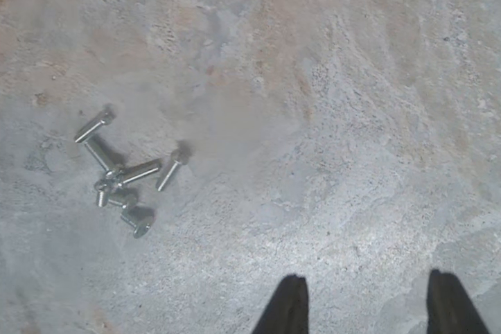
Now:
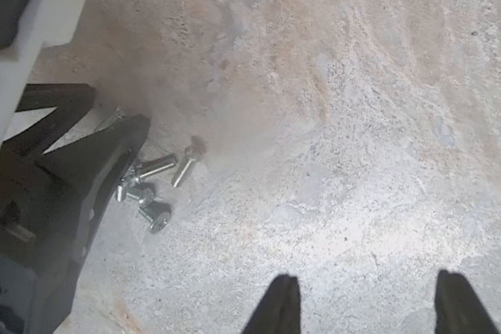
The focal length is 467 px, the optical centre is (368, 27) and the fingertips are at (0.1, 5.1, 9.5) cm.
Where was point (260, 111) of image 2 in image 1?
[246, 115]
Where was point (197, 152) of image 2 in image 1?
[182, 156]
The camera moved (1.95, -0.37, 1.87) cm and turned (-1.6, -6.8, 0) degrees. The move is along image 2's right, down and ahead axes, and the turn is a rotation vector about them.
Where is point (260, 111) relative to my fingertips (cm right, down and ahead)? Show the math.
Match in image 1: (246, 115)
Lens distortion: small
Without the rotation = (246, 115) rotated by (1.6, 6.8, 0) degrees = (304, 100)
Shift in x = 304 − 260 = 44 px
Pixels from centre = 304 − 368 = -64 px
Depth = (focal length × move right − pixels from centre × move ahead) ÷ shift = (467 × 1.95 − (-64) × 1.87) ÷ 44 = (910.65 − (-119.68)) ÷ 44 = 1030.33 ÷ 44 = 23.4 cm
Right of the camera ≈ -5.4 cm
Down from the camera ≈ 3.9 cm
Offset = (right, down, depth) − fingertips = (-5.4, 3.9, 23.4) − (0.1, 5.1, 9.5) = (-5.5, -1.2, 13.9) cm
Between the fingers? no
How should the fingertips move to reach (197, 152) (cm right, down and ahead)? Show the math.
Match in image 1: (182, 156)
Lens distortion: small
Without the rotation = (182, 156) rotated by (1.6, 6.8, 0) degrees = (245, 137)
Shift in x = 245 − 197 = 48 px
Pixels from centre = 245 − 368 = -123 px
Depth = (focal length × move right − pixels from centre × move ahead) ÷ shift = (467 × 1.95 − (-123) × 1.87) ÷ 48 = (910.65 − (-230.01)) ÷ 48 = 1140.66 ÷ 48 = 23.8 cm
Right of the camera ≈ -8.7 cm
Down from the camera ≈ 5.9 cm
Offset = (right, down, depth) − fingertips = (-8.7, 5.9, 23.8) − (0.1, 5.1, 9.5) = (-8.8, 0.8, 14.3) cm
Between the fingers? no
